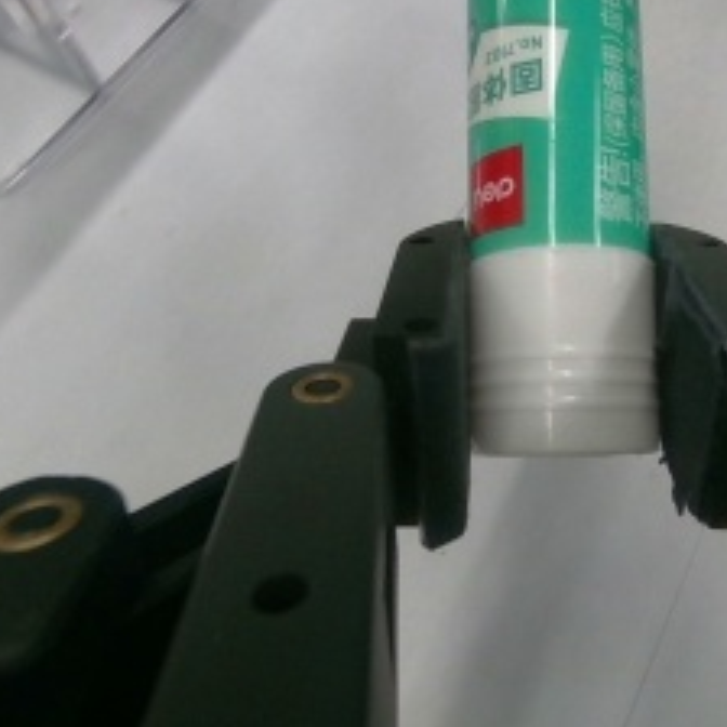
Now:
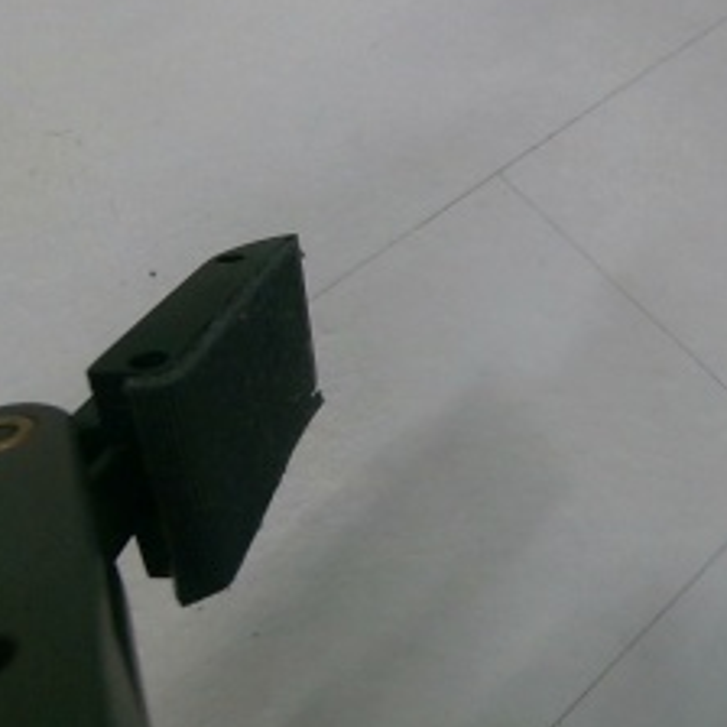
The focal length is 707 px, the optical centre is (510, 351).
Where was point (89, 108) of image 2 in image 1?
out of view
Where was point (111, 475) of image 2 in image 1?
on the gripper
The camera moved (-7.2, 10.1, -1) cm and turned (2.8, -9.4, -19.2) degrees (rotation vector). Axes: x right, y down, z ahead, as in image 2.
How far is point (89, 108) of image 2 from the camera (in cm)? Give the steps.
In image 1: out of view, so can't triangulate
Depth by eye ~ 16.6 cm
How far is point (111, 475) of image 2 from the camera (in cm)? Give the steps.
In image 1: it moves with the camera, so can't triangulate
Depth by eye ~ 7.3 cm
